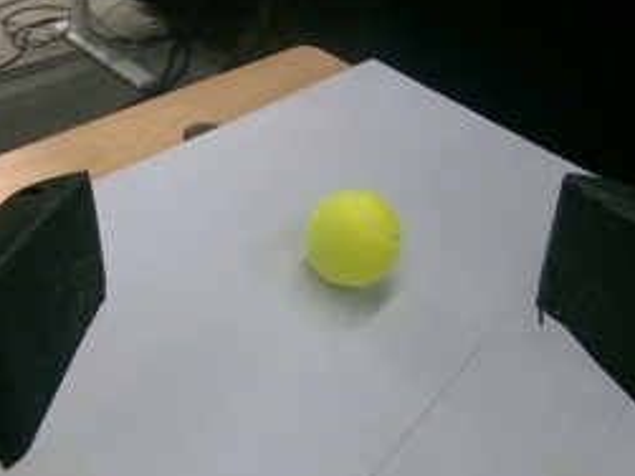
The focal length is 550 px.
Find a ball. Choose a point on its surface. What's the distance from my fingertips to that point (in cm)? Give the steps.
Where the fingertips would meet: pixel (312, 226), depth ≈ 10.8 cm
Ball: pixel (355, 239), depth ≈ 35.3 cm
Forward = object depth − fingertip depth = 35.3 − 10.8 = 24.5 cm
Right of the fingertips ≈ 3.9 cm
Down from the fingertips ≈ -0.3 cm
Straight-line distance = √(forward² + right² + down²) = √(24.5² + 3.9² + (-0.3)²) = 24.8 cm
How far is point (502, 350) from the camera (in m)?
0.375
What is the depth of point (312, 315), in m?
0.372
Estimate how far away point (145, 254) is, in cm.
38.9
